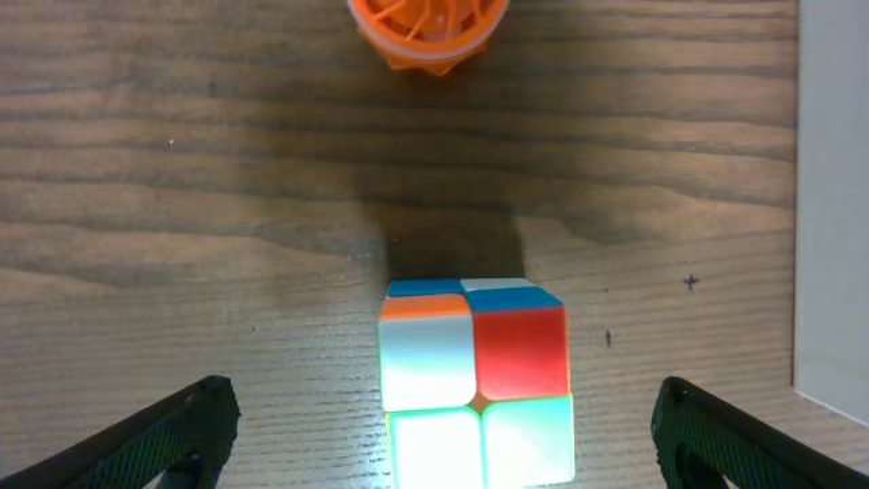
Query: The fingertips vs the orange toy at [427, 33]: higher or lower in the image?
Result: lower
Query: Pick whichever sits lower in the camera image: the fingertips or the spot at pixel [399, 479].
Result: the spot at pixel [399, 479]
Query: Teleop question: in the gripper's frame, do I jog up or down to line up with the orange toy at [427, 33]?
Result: up
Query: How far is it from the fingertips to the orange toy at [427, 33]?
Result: approx 106 millimeters
